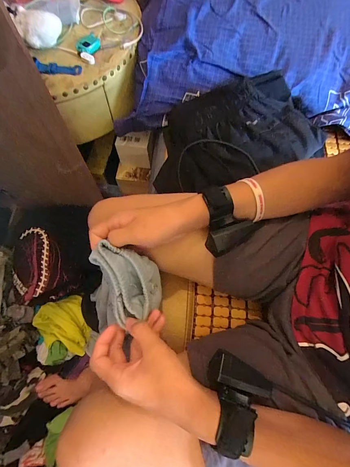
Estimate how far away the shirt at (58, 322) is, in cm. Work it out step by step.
Opposite edges: (73, 295), (73, 355)
Actual size ≈ 18.4 cm
Apparent size = 355 - 295 = 60 px
Focal length ≈ 240 px
Distance = focal length · actual size / apparent size = 240 · 18.4 / 60 = 73.6 cm
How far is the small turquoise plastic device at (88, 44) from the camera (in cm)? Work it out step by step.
Opposite edges: (76, 44), (100, 44)
Actual size ≈ 5.4 cm
Apparent size = 100 - 76 = 24 px
Distance = focal length · actual size / apparent size = 240 · 5.4 / 24 = 54.0 cm
